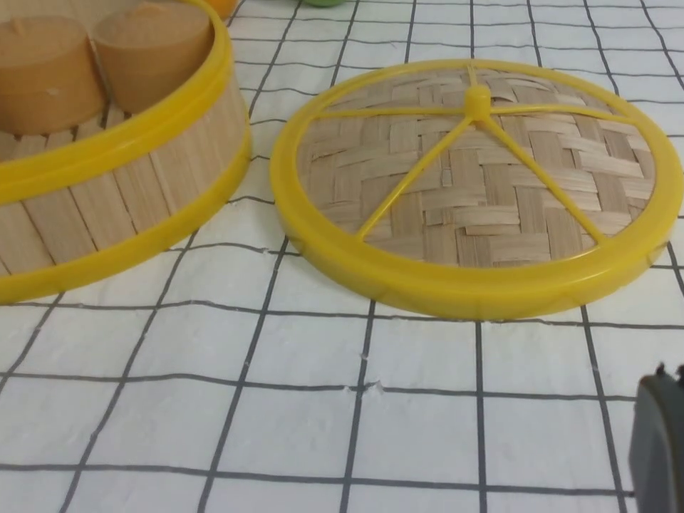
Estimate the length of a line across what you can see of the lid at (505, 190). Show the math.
True size ≈ 22.2 cm
Opposite edges: (271, 177), (682, 201)
Size in pixels = √((682 - 271)² + (201 - 177)²) = 412 px
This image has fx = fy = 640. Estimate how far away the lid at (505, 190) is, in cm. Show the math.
Distance from the camera = focal length × true size / size in pixels = 640 × 22.2 / 412 = 34.5 cm
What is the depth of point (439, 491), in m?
0.246
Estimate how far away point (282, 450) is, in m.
0.260
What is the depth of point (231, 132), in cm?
36.8
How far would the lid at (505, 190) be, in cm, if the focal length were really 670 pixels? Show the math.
Distance from the camera = focal length × true size / size in pixels = 670 × 22.2 / 412 = 36.1 cm
